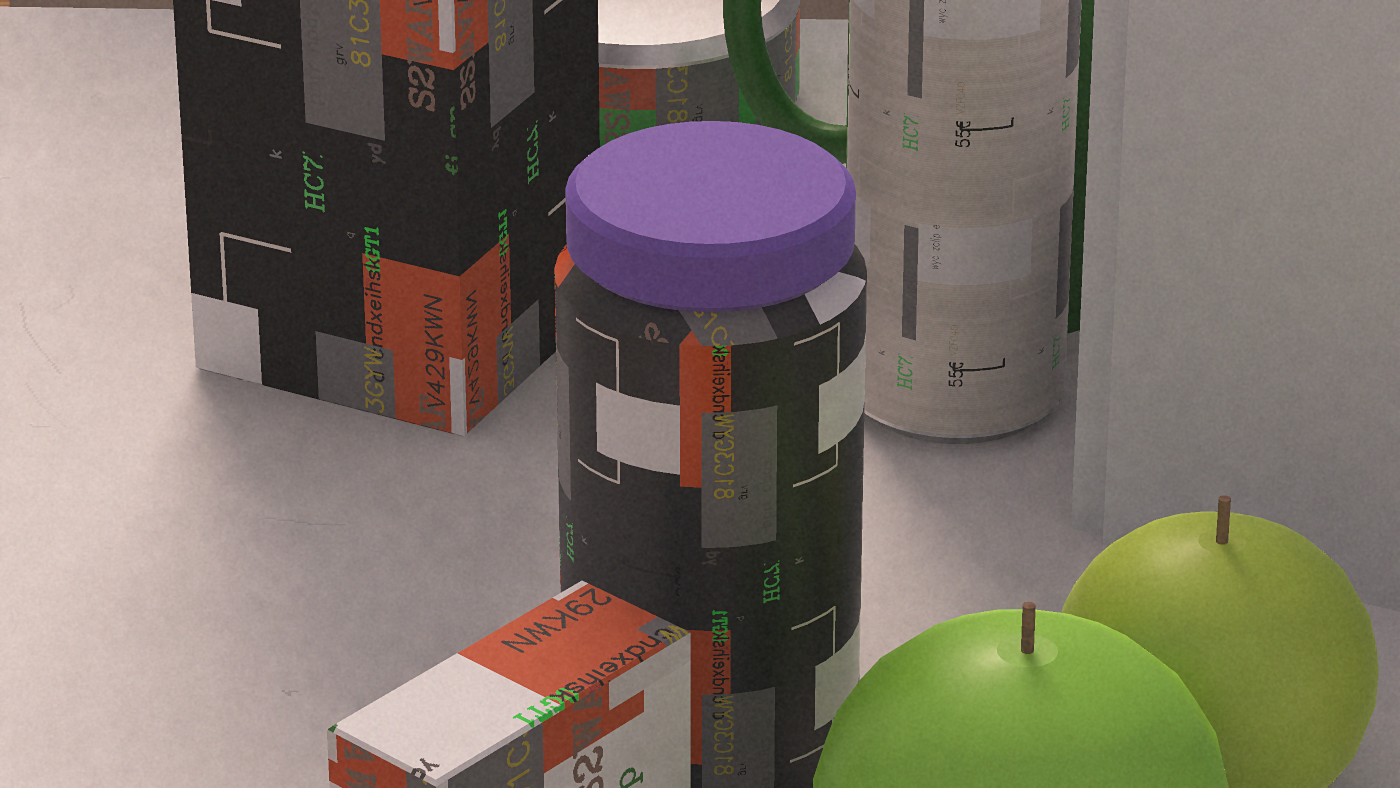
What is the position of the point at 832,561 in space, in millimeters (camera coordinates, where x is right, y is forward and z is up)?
(27, 949, -34)

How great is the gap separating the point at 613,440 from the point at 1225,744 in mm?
137

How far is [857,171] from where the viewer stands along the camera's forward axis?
3.575 ft

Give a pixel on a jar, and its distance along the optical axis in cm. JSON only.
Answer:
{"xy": [720, 424], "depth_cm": 91.9}

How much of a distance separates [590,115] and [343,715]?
19.3 centimetres

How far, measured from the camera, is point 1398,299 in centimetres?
101.1

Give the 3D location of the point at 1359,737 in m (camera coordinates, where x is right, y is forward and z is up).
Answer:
(0.134, 0.957, -0.070)

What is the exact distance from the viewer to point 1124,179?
102.6 centimetres

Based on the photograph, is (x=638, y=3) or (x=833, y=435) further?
(x=638, y=3)

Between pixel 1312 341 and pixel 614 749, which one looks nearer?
pixel 614 749

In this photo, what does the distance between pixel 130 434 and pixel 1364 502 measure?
293 mm

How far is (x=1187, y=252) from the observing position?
1.03 metres

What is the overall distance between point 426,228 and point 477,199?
0.045ft

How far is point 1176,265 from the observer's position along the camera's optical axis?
3.380ft

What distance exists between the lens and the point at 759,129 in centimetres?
94.8

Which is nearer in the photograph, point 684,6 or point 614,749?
point 614,749

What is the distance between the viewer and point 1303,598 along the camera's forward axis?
0.94 m

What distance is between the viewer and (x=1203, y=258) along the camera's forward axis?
1.03m
